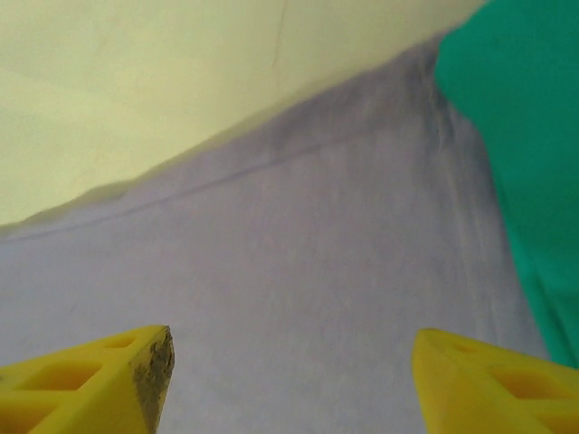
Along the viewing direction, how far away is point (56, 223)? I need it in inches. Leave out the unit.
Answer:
8.9
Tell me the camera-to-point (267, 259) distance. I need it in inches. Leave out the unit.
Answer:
6.7
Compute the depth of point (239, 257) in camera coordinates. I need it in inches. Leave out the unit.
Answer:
6.9
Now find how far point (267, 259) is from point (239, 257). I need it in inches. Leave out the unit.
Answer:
0.6
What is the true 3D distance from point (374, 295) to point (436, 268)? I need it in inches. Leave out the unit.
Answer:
1.1
